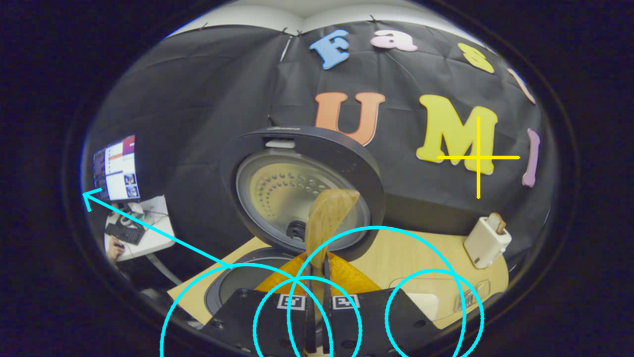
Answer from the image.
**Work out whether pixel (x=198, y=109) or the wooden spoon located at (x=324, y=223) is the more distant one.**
Probably pixel (x=198, y=109).

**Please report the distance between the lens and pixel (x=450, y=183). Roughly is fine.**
Depth: 47cm.

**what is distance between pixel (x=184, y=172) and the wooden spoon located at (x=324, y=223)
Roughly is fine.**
Just about 82cm.

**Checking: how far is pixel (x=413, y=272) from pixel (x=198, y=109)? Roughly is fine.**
It comes to 115cm.

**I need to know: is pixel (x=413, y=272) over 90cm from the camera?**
no

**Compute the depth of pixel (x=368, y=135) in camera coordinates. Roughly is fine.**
I'd estimate 63cm.

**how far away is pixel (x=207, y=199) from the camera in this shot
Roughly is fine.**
Close to 73cm.

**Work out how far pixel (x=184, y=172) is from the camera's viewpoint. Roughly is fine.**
Its depth is about 61cm.

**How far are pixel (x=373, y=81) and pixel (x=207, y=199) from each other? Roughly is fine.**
Straight line: 105cm.

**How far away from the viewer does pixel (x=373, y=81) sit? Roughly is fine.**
The depth is 54cm.

